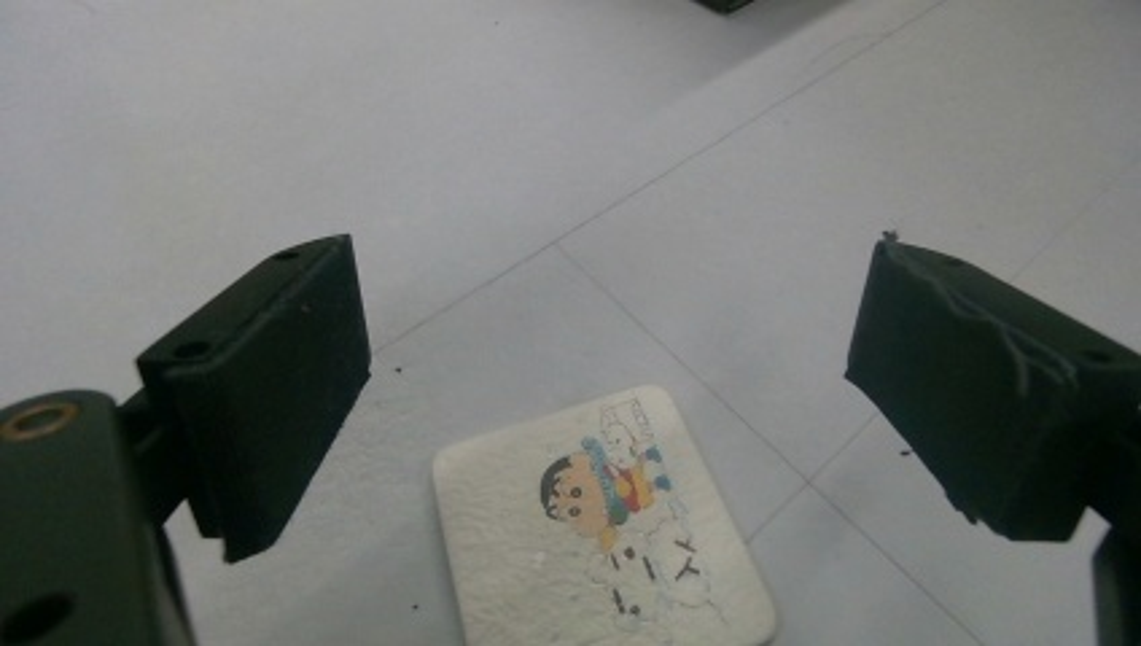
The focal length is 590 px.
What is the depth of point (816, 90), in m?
0.210
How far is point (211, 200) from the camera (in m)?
0.189
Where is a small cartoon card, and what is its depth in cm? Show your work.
Position in the image: (601, 558)
Edge pixels: (454, 567), (725, 510)
Apparent size = √((725 − 454)² + (567 − 510)²) = 277 px
Real size ≈ 5.8 cm
Depth = focal length × real size ÷ apparent size = 590 × 5.8 ÷ 277 = 12.4 cm
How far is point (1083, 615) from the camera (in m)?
0.116
